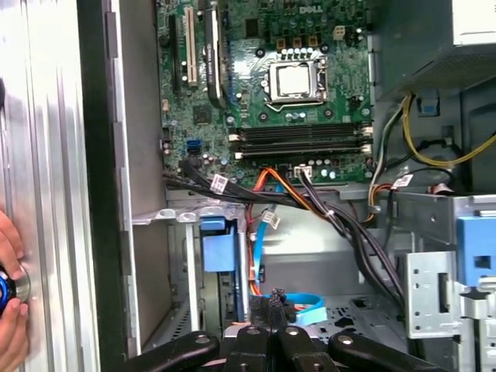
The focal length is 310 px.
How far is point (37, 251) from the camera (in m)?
0.394
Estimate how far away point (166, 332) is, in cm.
29.0
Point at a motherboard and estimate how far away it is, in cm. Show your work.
Location: (266, 80)
Opposite edges: (161, 94), (370, 90)
Span in the image = √((370 - 161)² + (94 - 90)²) = 209 px
Real span ≈ 24.3 cm
Depth = focal length × real span / span in the image = 310 × 24.3 / 209 = 36.0 cm
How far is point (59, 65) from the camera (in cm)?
38.6
